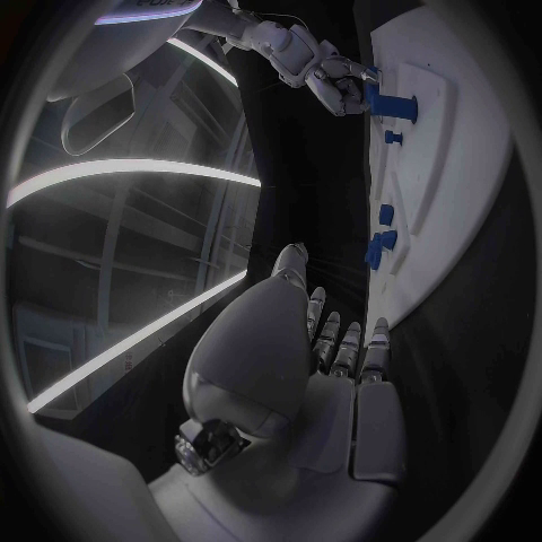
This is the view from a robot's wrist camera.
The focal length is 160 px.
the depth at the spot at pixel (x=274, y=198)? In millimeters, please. From the lens, the spot at pixel (x=274, y=198) is about 1614 mm away.
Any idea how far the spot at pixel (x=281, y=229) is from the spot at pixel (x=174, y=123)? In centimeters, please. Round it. The vector from the spot at pixel (x=281, y=229) to the spot at pixel (x=174, y=123) has a length of 211 cm.
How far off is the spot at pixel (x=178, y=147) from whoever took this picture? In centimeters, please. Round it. From the lens, the spot at pixel (x=178, y=147) is about 180 cm away.
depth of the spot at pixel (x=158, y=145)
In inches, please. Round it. Looking through the camera, the spot at pixel (x=158, y=145) is about 59 in away.
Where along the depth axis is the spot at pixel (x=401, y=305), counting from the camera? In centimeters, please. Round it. In this image, the depth of the spot at pixel (x=401, y=305) is roughly 11 cm.
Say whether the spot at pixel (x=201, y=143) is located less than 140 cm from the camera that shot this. no
